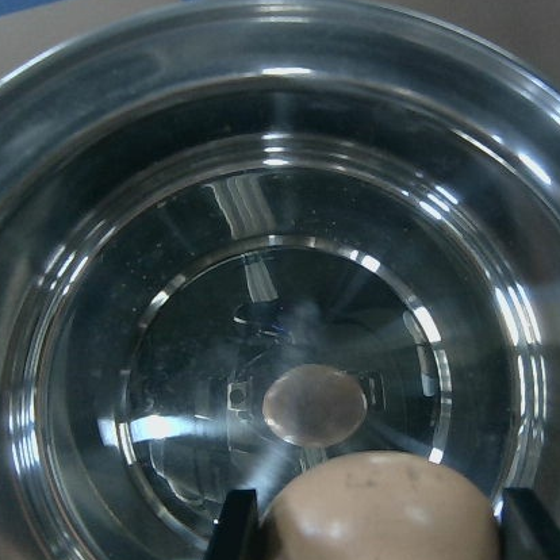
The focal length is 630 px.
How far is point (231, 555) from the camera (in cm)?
12.4
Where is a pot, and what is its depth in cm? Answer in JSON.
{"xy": [126, 268], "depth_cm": 24.1}
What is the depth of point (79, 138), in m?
0.17
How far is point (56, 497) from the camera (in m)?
0.23
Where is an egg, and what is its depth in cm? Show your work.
Position in the image: (382, 534)
Opposite edges: (264, 534), (497, 534)
Size in pixels = 497 - 264 = 233 px
Real size ≈ 5.4 cm
Distance = focal length × real size / size in pixels = 630 × 5.4 / 233 = 14.6 cm
